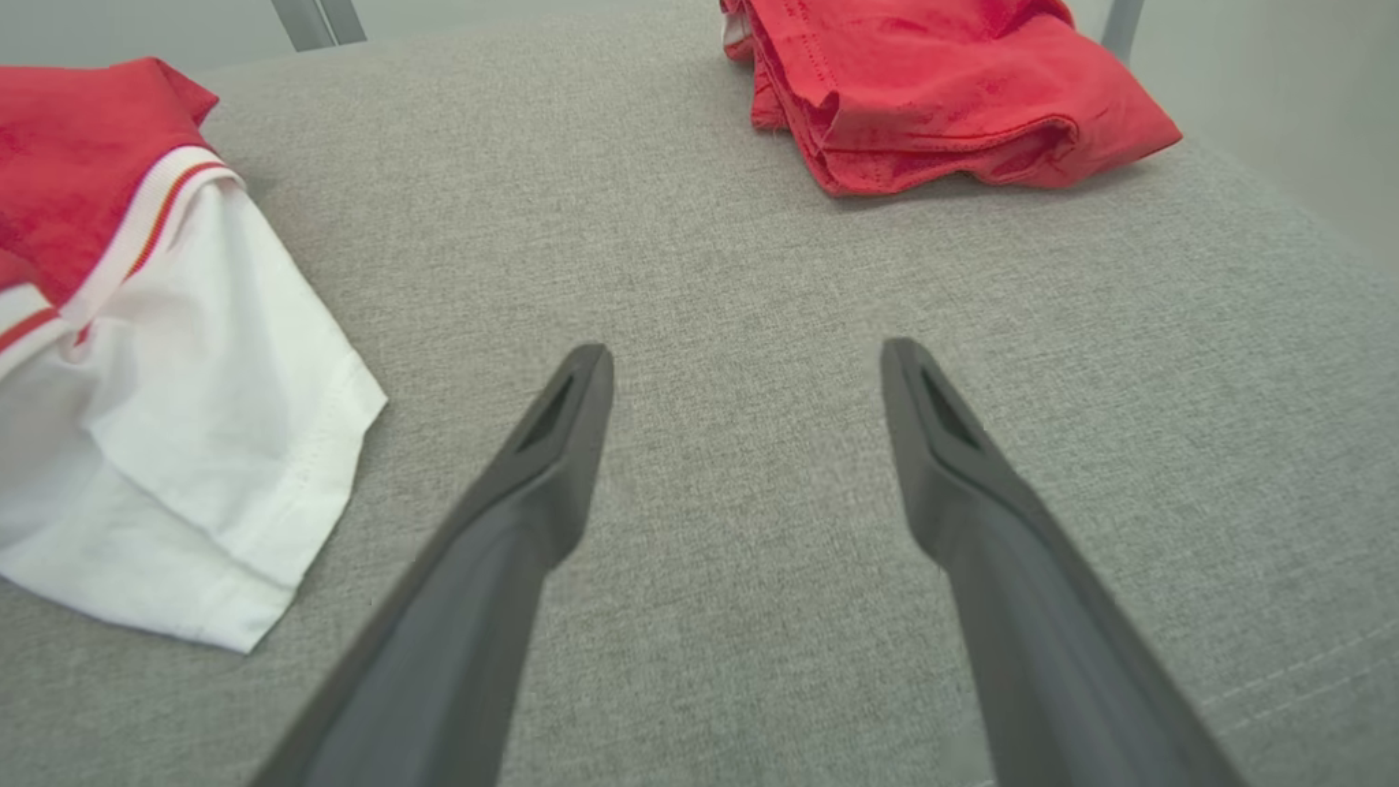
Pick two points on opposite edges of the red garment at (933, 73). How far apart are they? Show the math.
True size ≈ 14.6 cm
Opposite edges: (756, 76), (1126, 70)
Apparent size = √((1126 - 756)² + (76 - 70)²) = 370 px
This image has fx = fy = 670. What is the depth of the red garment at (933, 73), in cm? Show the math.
Depth = focal length · true size / apparent size = 670 · 14.6 / 370 = 26.4 cm
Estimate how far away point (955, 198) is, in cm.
25.7
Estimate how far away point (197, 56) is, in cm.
68.1
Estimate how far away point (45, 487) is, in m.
0.175
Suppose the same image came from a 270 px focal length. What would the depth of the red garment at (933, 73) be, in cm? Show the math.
Depth = focal length · true size / apparent size = 270 · 14.6 / 370 = 10.7 cm
